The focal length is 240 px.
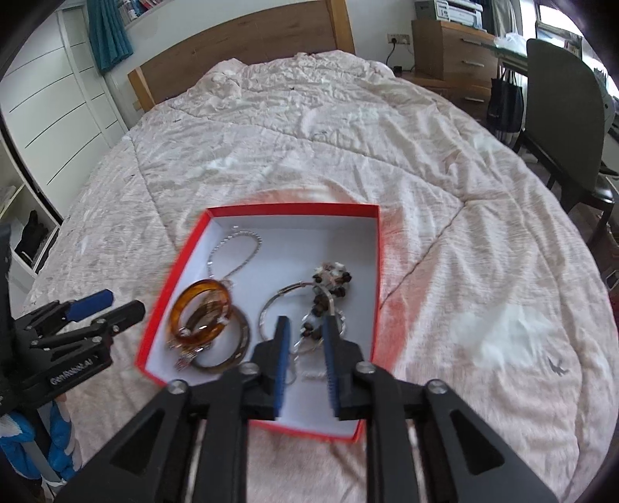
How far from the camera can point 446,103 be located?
39.6cm

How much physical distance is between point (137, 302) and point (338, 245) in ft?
0.654

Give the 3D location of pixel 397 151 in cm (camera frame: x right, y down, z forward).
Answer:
(14.1, -16.9, 32.1)

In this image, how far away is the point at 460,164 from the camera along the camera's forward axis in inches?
10.49

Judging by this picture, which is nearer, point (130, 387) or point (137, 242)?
point (130, 387)

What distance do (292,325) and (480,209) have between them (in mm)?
248

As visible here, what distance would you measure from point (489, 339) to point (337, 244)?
0.176 m

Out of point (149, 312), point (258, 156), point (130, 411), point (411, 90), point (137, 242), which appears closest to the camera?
point (130, 411)

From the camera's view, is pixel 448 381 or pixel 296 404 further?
pixel 296 404

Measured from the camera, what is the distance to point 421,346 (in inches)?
6.41

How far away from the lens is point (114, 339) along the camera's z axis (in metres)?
0.220

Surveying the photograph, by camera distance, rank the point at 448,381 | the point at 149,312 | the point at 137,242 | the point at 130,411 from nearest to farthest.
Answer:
the point at 448,381, the point at 130,411, the point at 149,312, the point at 137,242

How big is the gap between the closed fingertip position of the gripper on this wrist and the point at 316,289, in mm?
87

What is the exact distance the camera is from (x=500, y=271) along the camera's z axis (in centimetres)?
17.4

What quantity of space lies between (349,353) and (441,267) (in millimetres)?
151

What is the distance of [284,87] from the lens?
2.300 ft

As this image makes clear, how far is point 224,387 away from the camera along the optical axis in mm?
66

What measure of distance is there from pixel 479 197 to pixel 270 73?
3.470ft

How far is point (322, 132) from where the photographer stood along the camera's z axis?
417mm

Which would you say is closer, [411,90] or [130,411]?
[130,411]

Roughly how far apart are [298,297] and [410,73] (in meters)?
1.670

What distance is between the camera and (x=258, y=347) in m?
0.092

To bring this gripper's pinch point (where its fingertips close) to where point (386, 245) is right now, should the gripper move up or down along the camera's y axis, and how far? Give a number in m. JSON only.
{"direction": "up", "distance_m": 0.051}

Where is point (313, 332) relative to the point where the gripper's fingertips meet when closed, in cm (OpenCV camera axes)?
(0.5, 2.4, 6.5)

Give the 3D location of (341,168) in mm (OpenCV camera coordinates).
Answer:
(50, -131, 319)

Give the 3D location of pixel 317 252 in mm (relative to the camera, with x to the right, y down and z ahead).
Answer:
(12, -9, 246)

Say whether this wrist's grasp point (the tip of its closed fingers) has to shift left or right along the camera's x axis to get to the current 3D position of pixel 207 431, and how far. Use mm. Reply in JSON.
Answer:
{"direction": "left", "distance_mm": 27}
